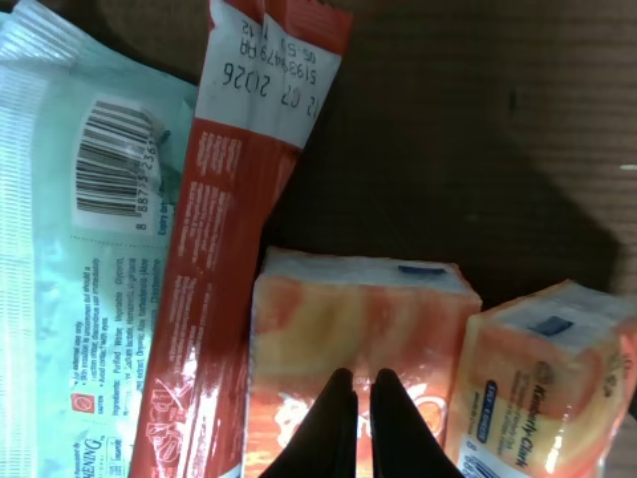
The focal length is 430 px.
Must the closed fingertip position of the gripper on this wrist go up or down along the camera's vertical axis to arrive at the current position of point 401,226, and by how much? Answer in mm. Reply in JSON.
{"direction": "up", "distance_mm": 37}

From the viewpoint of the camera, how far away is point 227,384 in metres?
0.100

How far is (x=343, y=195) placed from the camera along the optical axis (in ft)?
0.375

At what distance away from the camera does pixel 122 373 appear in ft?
0.339

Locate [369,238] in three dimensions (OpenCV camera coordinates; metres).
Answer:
(0.014, 0.000, 0.117)

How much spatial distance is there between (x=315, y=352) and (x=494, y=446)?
0.137 feet

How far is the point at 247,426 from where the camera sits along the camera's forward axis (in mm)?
101

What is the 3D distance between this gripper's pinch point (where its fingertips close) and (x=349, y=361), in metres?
0.007

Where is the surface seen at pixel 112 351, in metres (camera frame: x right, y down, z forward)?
(-0.046, 0.025, 0.102)

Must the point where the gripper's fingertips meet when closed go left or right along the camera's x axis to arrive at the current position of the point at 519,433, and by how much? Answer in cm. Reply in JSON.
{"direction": "right", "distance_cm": 3.1}

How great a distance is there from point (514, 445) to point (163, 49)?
117 mm

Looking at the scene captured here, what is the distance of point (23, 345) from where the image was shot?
0.102 meters

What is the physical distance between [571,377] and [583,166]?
62mm

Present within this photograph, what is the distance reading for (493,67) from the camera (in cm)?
10.4

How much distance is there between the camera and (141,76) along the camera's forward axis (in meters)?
0.100

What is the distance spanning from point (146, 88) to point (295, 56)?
0.109ft

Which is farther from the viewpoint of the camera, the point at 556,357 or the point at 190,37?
the point at 190,37

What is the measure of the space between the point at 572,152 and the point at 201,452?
0.393ft

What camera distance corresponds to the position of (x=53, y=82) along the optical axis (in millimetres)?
93

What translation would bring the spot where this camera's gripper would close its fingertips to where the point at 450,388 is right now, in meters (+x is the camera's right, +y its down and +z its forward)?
(0.023, 0.001, 0.002)

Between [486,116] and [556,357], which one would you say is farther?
[486,116]

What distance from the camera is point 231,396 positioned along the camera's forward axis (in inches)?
3.98

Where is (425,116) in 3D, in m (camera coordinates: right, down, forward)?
(0.027, -0.031, 0.108)

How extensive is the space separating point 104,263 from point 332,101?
0.211 ft
